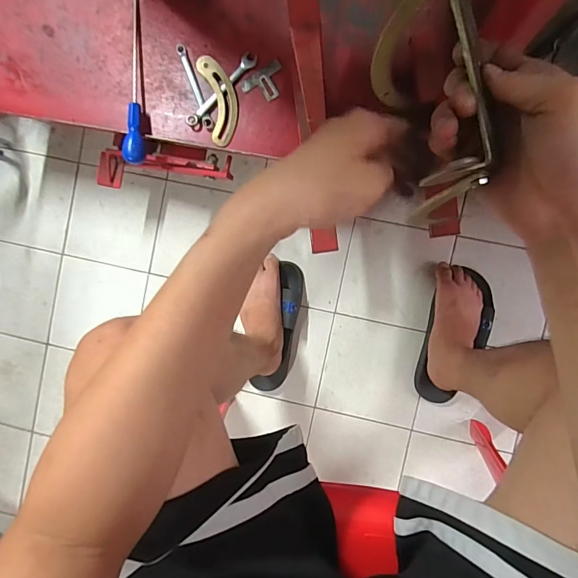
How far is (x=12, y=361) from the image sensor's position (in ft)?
2.879

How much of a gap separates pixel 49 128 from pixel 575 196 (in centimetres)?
93.5

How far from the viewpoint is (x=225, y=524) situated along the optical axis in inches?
12.86

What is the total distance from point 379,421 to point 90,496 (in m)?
0.668

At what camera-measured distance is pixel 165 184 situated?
0.829 meters

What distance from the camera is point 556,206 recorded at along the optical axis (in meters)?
0.236

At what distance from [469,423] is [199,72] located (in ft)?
2.611

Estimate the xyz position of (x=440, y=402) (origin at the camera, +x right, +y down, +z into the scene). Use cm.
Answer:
(29.5, 22.1, 77.8)

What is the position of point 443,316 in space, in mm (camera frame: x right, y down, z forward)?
(277, 49, 715)

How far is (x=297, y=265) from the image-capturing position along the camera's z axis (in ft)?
2.654

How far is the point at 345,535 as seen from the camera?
0.437 metres

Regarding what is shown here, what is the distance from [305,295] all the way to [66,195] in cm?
54.1

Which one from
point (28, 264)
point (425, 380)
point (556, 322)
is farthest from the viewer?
point (28, 264)

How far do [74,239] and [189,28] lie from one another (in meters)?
0.482

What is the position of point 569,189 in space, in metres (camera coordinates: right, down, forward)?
(0.158, -0.056, 0.227)

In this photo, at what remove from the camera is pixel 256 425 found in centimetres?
83.1

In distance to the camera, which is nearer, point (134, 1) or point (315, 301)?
point (134, 1)

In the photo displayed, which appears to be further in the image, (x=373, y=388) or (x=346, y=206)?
(x=373, y=388)

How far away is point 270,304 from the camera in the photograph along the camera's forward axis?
747 mm

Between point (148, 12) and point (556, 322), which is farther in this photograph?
point (148, 12)

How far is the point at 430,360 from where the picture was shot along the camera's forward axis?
0.754 meters

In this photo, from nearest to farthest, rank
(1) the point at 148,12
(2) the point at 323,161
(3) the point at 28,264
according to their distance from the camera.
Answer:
(2) the point at 323,161 < (1) the point at 148,12 < (3) the point at 28,264

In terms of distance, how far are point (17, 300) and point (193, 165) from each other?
1.729 feet
